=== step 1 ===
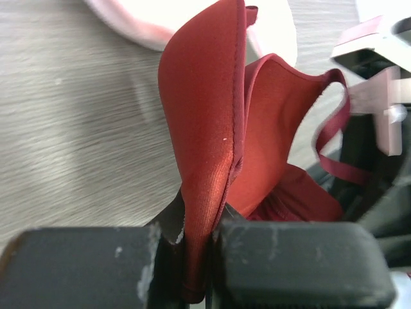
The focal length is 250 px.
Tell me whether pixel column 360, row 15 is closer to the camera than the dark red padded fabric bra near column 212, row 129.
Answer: Nope
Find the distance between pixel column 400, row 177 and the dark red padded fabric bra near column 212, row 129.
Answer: Approximately 5.4 in.
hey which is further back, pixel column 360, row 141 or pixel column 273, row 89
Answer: Looks like pixel column 360, row 141.
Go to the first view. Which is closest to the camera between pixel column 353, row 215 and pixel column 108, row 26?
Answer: pixel column 353, row 215
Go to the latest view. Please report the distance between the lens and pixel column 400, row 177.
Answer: Roughly 5.9 in from the viewpoint.
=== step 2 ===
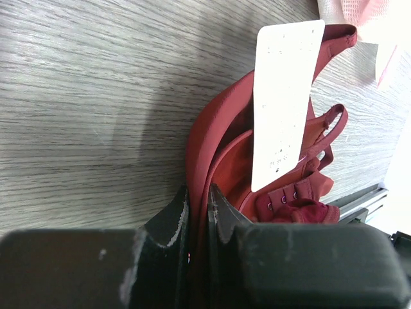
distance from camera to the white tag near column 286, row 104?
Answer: Around 5.3 in.
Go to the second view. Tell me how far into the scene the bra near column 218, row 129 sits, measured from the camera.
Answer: I'd estimate 4.4 in.
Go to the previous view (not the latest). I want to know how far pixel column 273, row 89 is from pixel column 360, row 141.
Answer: They're about 3.3 in apart.
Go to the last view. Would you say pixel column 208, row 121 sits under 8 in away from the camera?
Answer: Yep
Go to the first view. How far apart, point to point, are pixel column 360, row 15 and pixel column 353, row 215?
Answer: roughly 23.1 in
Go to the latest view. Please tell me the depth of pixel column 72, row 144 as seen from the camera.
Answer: About 4.2 in from the camera.
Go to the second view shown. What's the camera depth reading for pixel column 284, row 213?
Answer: About 6.6 in.
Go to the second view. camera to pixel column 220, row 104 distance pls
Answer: The depth is 4.4 in.
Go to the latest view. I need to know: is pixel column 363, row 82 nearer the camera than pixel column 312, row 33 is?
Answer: Nope
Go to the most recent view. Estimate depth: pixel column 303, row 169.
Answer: Close to 7.8 in.
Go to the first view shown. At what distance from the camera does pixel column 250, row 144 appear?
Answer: I'd say 6.1 in.
